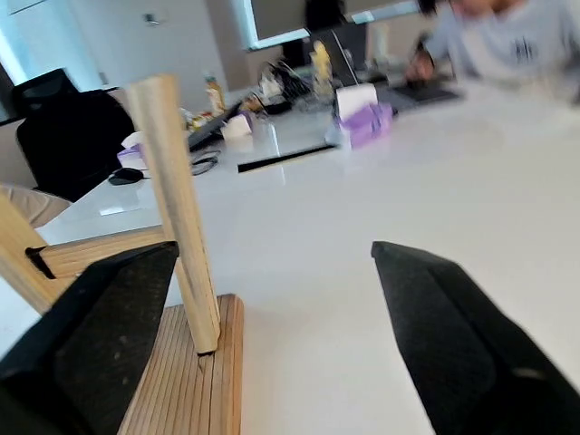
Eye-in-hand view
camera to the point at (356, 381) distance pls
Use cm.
roughly 20.5 centimeters
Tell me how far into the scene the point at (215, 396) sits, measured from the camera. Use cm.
roughly 19.4 centimeters
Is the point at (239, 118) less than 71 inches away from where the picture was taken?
yes
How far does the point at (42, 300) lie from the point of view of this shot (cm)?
roughly 18.3 centimeters
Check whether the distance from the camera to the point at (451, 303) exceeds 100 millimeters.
no
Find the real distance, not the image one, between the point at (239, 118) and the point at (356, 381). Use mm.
roughly 778 millimeters
